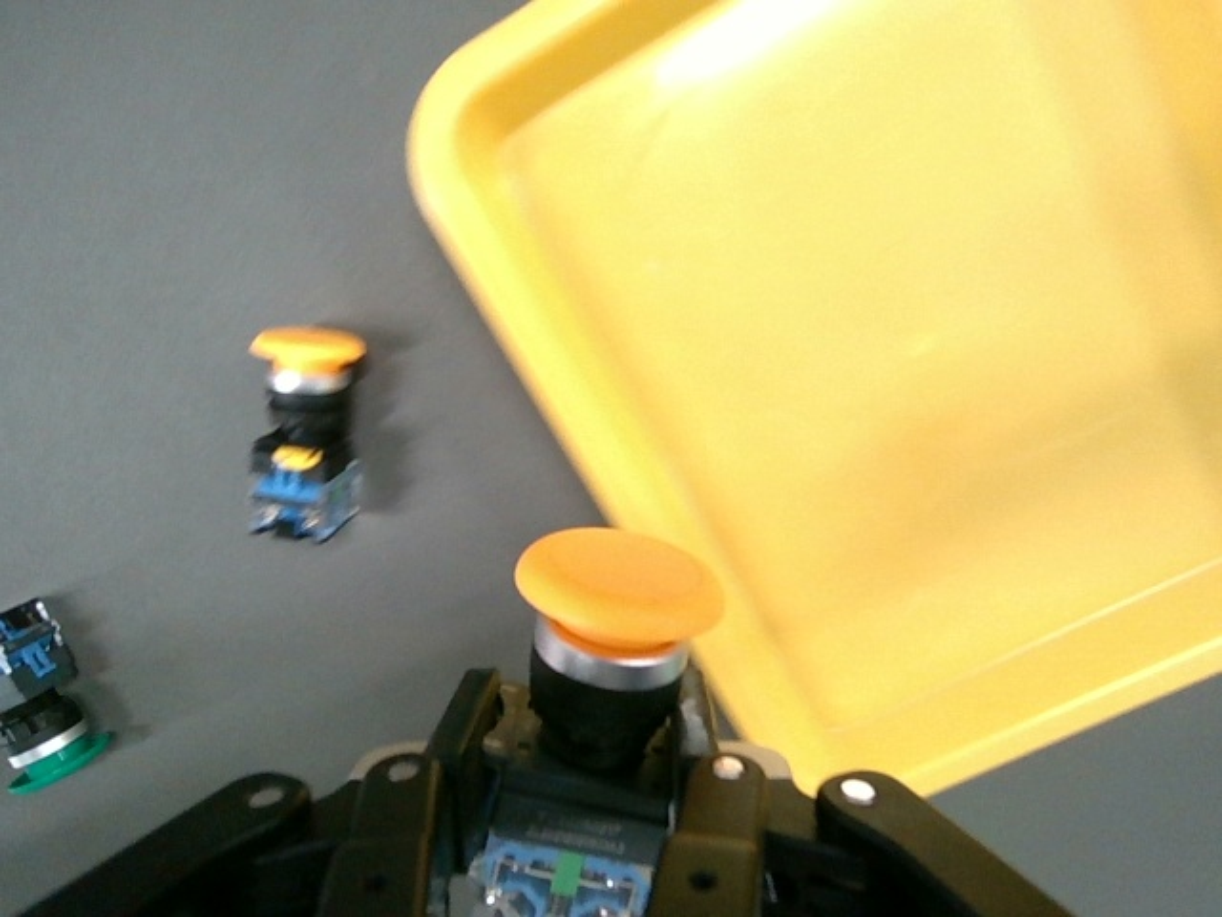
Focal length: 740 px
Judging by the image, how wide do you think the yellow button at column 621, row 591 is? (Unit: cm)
3.8 centimeters
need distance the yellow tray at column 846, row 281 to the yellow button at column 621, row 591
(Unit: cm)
19.1 centimeters
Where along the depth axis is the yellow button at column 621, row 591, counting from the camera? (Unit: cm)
13.5 centimeters
